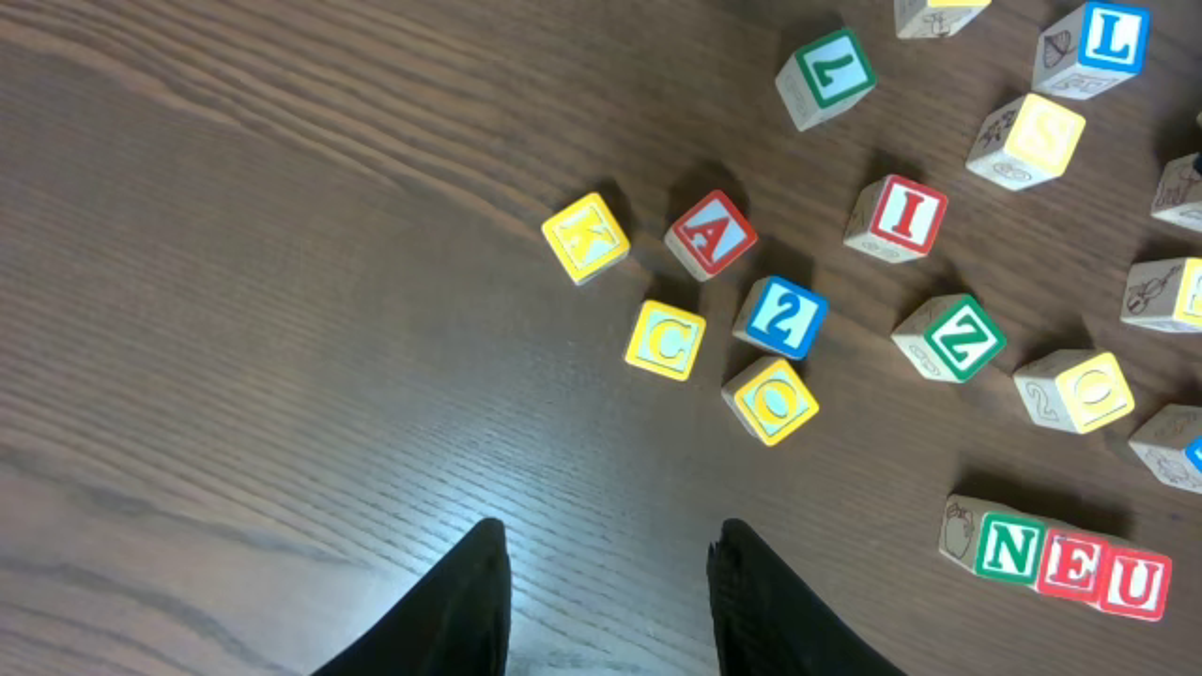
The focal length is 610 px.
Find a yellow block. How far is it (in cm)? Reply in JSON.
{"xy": [583, 231], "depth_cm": 27.2}
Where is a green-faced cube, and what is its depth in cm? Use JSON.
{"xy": [829, 77], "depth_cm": 27.4}
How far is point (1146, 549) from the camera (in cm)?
30.7
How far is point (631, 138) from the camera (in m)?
0.30
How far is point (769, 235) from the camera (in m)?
0.30
